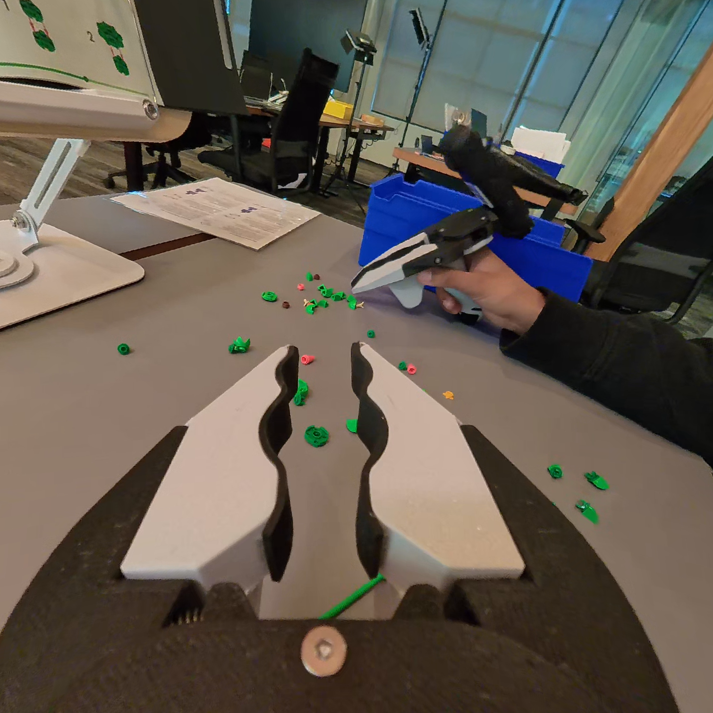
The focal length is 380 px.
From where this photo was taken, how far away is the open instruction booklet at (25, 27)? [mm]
216 mm
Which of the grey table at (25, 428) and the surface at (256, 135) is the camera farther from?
The surface at (256, 135)
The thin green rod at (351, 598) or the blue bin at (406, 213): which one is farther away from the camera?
The blue bin
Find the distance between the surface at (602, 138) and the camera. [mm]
5400 mm
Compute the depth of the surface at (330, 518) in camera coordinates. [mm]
203 mm
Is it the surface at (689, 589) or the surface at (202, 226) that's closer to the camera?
The surface at (689, 589)
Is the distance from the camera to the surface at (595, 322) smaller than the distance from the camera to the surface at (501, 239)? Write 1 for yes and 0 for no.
1
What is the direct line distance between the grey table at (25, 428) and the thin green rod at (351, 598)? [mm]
196 mm
